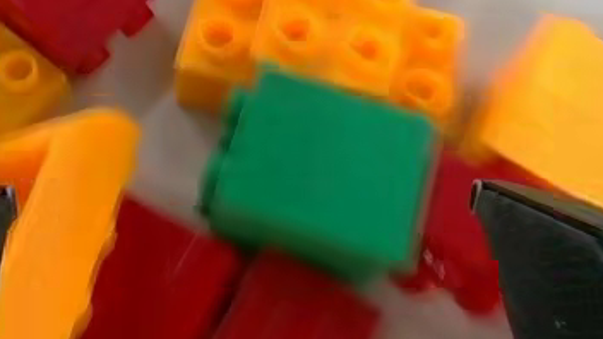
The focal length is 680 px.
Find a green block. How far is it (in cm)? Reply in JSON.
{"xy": [317, 175], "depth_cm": 13.0}
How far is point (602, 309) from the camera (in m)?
0.071
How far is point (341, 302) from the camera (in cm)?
13.4
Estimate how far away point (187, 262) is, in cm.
13.3
